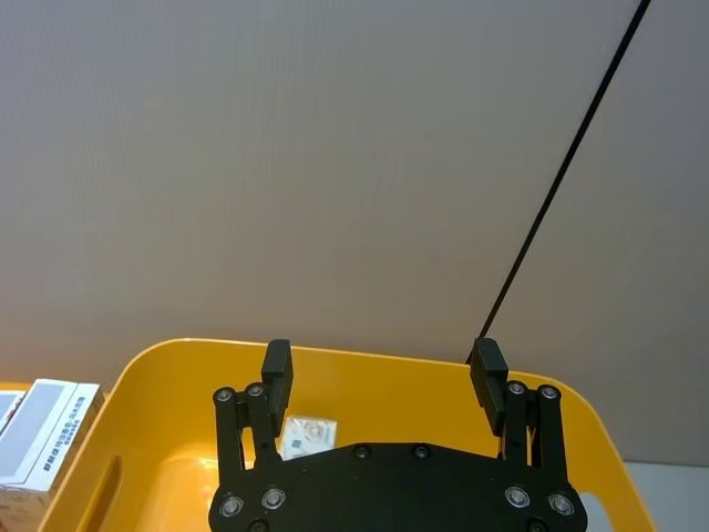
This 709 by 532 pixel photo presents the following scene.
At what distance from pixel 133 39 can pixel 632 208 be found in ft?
0.82

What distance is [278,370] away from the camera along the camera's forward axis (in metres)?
0.16

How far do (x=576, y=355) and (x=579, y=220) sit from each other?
0.11 meters

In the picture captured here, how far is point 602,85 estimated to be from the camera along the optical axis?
0.19m

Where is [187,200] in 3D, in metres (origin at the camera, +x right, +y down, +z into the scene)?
(-0.088, -0.034, 0.226)

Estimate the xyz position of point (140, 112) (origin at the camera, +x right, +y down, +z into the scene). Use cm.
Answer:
(-9.8, -7.0, 19.6)

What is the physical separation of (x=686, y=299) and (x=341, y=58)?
249 millimetres

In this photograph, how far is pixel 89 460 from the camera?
8.54 inches

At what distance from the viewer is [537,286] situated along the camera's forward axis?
0.856 feet

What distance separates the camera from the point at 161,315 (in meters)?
0.28

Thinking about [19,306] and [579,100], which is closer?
[579,100]

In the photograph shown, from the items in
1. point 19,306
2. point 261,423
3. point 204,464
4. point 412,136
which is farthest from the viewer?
point 204,464

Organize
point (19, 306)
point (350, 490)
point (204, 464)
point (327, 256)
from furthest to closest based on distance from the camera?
point (204, 464) → point (19, 306) → point (327, 256) → point (350, 490)

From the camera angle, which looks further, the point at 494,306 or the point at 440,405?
the point at 440,405

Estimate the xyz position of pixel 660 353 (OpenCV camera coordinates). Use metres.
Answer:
(0.208, 0.060, 0.295)

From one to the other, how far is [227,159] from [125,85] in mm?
52

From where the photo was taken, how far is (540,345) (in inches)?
11.52

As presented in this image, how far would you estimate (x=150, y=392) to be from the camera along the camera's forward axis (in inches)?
10.71

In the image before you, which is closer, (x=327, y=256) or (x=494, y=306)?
(x=327, y=256)

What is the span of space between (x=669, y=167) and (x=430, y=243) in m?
0.12

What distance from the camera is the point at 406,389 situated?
30.2 cm

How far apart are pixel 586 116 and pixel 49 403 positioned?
1.027 ft

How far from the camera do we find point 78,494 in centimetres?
20.9
